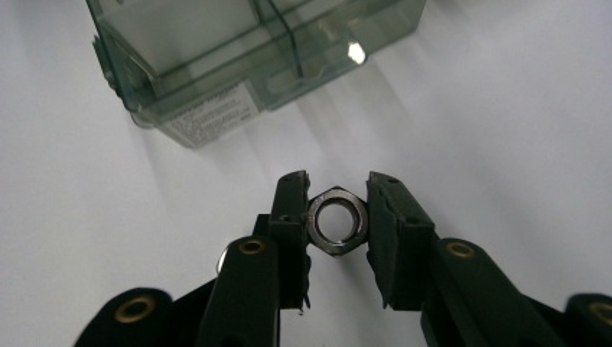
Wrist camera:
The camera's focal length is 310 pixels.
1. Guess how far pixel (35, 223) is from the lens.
153 millimetres
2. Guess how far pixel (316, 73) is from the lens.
112 millimetres
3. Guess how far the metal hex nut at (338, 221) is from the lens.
120 millimetres
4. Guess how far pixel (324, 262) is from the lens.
131 millimetres
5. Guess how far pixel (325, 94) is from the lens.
153 millimetres
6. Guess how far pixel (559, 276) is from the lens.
119 millimetres
